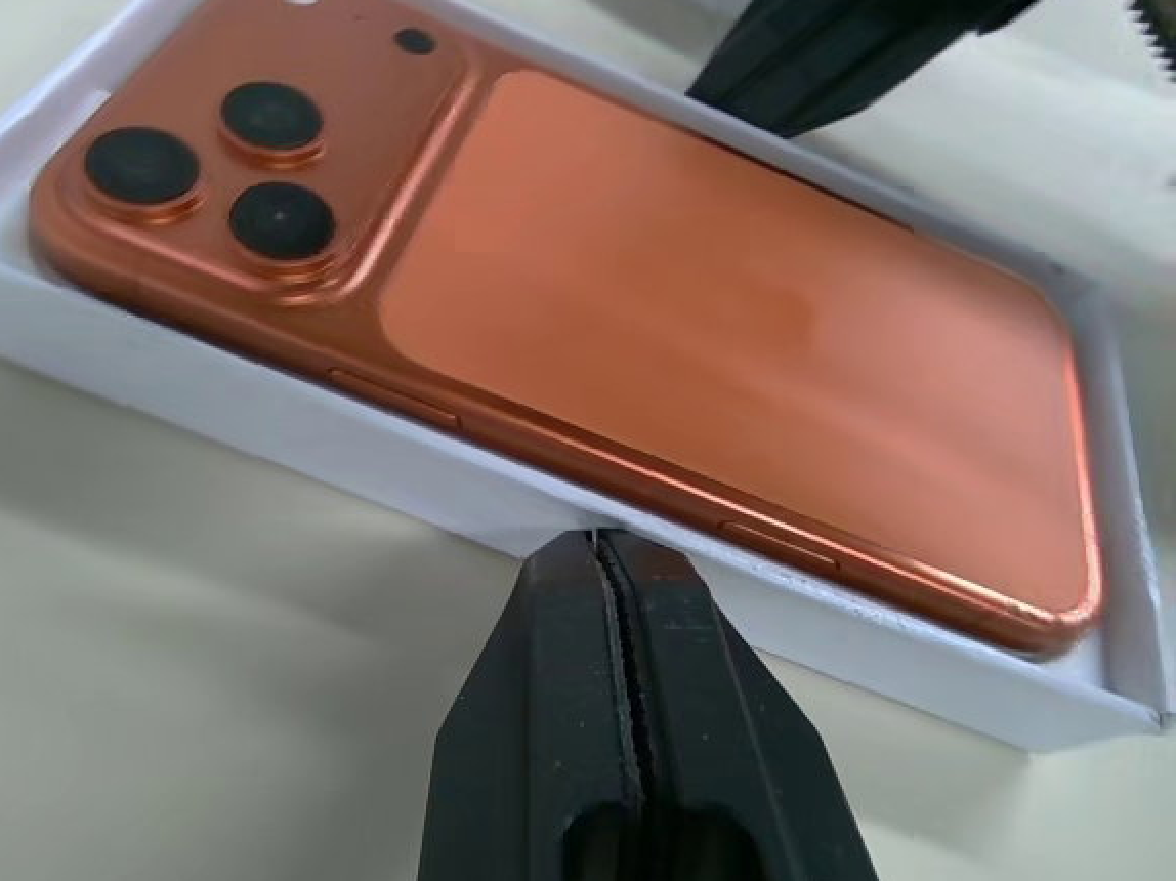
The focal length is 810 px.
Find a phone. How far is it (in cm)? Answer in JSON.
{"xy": [330, 185], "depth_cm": 10.5}
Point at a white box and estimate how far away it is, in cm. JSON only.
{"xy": [963, 670], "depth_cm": 10.5}
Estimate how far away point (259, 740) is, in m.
0.098
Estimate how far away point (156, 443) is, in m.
0.112
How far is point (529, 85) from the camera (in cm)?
13.0
